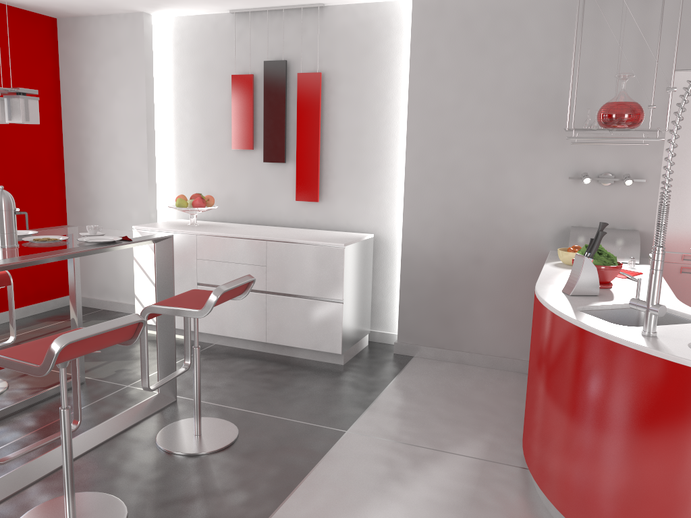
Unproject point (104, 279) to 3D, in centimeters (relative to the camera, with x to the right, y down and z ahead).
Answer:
(-222, 19, 553)

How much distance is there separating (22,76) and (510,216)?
4.15 meters

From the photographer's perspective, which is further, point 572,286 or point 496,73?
point 496,73

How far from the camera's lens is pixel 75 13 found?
5070mm

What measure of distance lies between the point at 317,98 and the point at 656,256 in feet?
10.4

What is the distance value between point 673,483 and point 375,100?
3366 millimetres

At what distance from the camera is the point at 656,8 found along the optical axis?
11.8ft

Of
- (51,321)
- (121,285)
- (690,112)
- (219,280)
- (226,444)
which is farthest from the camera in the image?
(121,285)

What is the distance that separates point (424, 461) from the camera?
2.94 meters

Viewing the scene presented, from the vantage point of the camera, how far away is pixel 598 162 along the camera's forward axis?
384 cm

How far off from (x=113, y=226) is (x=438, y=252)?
2982mm

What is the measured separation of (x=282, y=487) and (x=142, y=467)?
688 mm

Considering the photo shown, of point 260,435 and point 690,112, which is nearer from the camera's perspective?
point 260,435

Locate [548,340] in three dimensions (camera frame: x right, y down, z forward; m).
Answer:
(0.84, 0.34, 2.49)

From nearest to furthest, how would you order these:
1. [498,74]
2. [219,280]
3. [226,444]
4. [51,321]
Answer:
[226,444], [498,74], [219,280], [51,321]

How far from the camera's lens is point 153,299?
4.75 metres

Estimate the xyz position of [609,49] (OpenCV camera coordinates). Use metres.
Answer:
(1.64, -1.30, 3.72)

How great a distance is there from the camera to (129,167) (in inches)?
206

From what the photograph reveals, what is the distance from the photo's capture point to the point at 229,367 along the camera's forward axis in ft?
13.6

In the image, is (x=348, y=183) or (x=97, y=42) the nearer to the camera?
(x=348, y=183)

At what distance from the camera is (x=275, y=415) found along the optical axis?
3.41m

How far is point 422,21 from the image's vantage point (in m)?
4.12

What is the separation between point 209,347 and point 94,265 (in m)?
1.75
